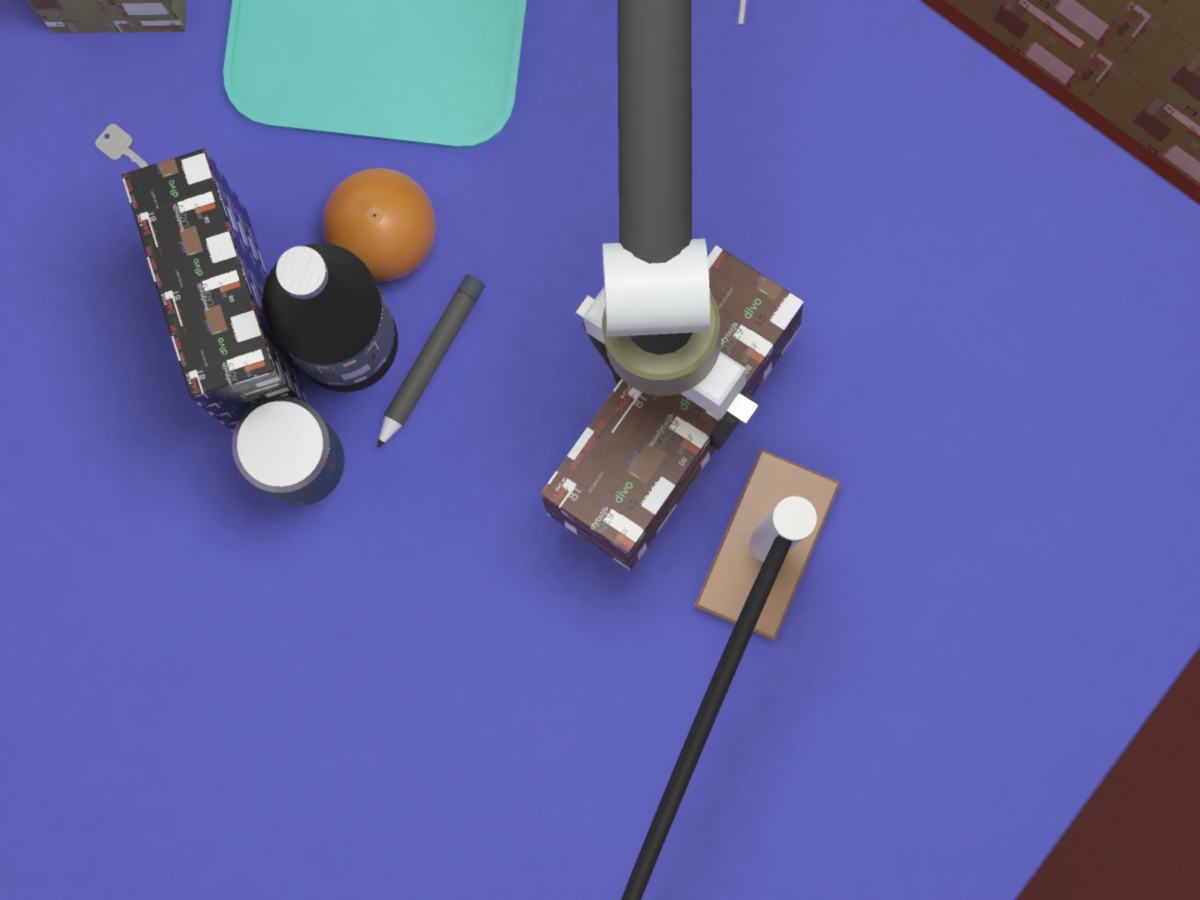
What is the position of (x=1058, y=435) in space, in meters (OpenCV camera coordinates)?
(0.332, -0.010, 1.906)

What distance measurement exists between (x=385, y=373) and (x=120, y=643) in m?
0.271

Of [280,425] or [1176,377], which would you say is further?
[1176,377]

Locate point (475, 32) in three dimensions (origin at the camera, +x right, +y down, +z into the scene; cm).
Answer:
(-9.1, -30.6, 193.2)

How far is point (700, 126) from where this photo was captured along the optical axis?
6.327ft

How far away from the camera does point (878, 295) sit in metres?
1.916

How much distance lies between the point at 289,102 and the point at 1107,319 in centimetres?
61.7

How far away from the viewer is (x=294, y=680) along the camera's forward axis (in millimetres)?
1886

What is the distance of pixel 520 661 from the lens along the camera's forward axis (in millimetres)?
1888

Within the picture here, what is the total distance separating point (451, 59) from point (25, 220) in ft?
1.090

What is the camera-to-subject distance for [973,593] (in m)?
1.895

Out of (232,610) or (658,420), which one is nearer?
(658,420)

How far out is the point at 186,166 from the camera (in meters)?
1.710

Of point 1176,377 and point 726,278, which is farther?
point 1176,377

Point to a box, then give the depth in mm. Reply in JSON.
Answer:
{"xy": [210, 285], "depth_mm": 1702}

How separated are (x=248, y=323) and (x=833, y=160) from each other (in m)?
0.476

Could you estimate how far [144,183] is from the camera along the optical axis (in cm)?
170.9

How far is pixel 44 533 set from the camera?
1.896 meters
